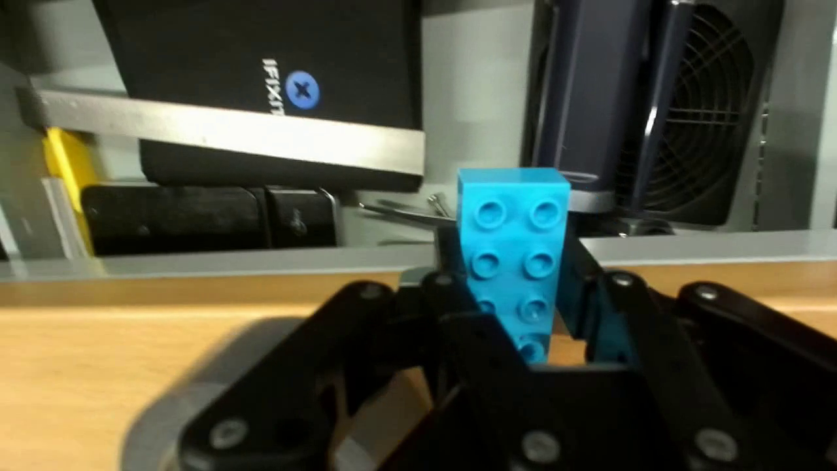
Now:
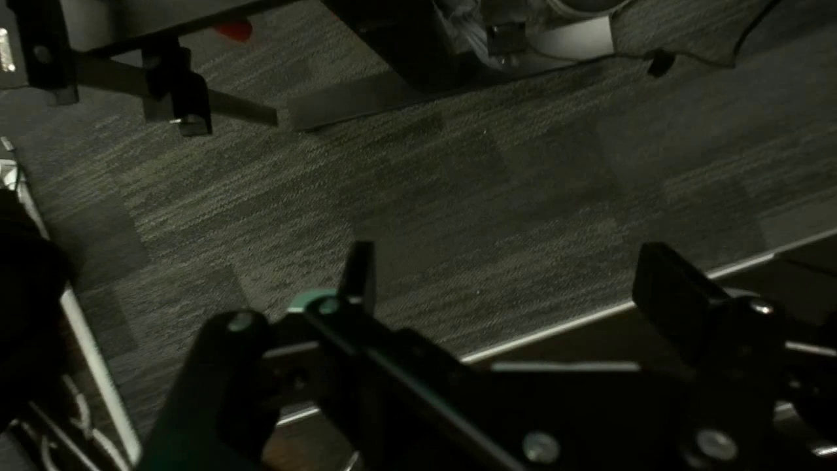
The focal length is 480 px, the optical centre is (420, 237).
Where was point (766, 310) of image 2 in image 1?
on the gripper
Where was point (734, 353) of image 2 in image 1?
on the gripper
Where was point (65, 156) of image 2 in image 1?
out of view
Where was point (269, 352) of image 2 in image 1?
on the gripper
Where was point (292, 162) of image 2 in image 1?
out of view
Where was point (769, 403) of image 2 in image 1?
on the gripper
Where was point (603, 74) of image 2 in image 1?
out of view
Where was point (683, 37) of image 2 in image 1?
out of view
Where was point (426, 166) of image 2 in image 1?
out of view
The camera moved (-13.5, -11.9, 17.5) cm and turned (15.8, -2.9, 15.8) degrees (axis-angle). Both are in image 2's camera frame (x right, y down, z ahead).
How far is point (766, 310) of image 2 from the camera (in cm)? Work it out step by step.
Same point in image 1: it moves with the camera, so can't triangulate
Estimated depth: about 11.4 cm
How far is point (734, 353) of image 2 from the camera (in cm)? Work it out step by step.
Same point in image 1: it moves with the camera, so can't triangulate
Estimated depth: about 9.1 cm
